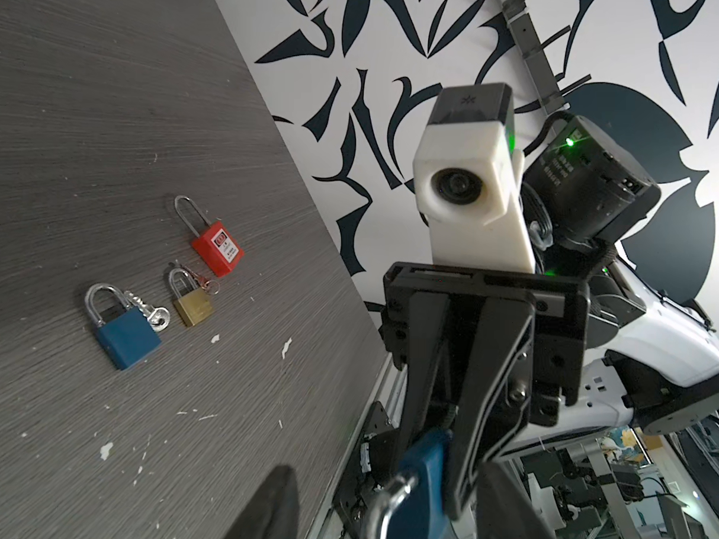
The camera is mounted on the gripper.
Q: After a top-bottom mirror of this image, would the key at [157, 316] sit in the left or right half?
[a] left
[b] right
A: [a]
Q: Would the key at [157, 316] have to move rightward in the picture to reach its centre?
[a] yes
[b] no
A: [a]
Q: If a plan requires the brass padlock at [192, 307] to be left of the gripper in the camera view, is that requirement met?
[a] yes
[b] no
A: [a]
